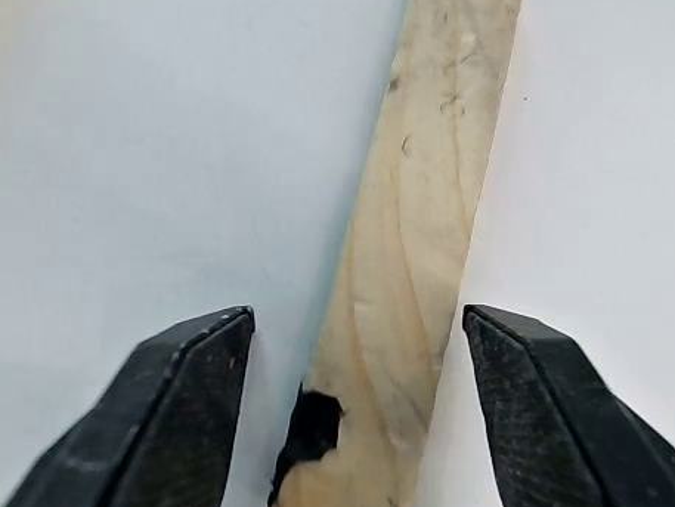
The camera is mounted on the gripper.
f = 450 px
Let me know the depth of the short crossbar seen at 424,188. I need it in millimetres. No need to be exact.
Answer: 105 mm.
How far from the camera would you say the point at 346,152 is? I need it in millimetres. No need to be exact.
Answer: 114 mm.
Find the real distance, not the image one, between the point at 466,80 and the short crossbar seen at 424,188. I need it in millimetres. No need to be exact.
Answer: 30 mm.
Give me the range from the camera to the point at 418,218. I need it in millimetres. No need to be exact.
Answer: 103 mm.
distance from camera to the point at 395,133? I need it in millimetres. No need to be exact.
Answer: 108 mm.
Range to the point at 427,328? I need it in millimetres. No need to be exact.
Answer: 96 mm.
